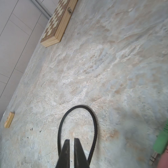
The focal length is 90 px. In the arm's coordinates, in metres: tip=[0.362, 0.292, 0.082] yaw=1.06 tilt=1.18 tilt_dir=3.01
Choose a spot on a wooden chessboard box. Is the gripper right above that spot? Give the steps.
Wooden chessboard box: pixel (57, 24)
Going straight down, the gripper lands at: (100, 147)
Offset right in the picture ≈ -0.082 m
Offset up in the picture ≈ 0.374 m
Picture right, in the arm's axes = (cos(yaw), sin(yaw)) = (cos(1.06), sin(1.06)) = (0.489, 0.872)
Picture up, in the arm's axes = (-sin(yaw), cos(yaw)) = (-0.872, 0.489)
Move = offset right · picture right + offset up · picture up = -0.082 · (0.489, 0.872) + 0.374 · (-0.872, 0.489) = (-0.366, 0.111) m
New position = tip + move = (0.362, 0.292) + (-0.366, 0.111) = (-0.004, 0.403) m
Length of the move = √((-0.366)² + 0.111²) = 0.382 m
Lined up (within 0.02 m)? 0.382 ≥ 0.02, so no
